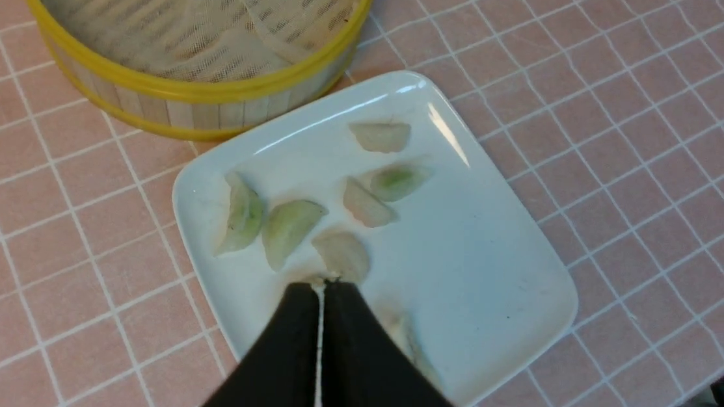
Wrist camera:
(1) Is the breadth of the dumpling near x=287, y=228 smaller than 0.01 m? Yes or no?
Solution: No.
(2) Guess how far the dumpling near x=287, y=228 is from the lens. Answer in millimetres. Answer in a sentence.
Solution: From where the picture was taken, the dumpling near x=287, y=228 is about 409 mm away.
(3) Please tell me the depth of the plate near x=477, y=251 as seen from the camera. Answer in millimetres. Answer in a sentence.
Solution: The range from the camera to the plate near x=477, y=251 is 439 mm.
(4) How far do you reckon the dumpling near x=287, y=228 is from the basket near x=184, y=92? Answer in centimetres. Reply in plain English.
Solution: Straight-line distance, the dumpling near x=287, y=228 to the basket near x=184, y=92: 12 cm.
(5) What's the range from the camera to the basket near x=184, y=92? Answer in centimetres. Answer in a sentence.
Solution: In camera coordinates, the basket near x=184, y=92 has a depth of 38 cm.
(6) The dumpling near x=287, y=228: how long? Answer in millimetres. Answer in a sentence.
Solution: End to end, the dumpling near x=287, y=228 spans about 47 mm.
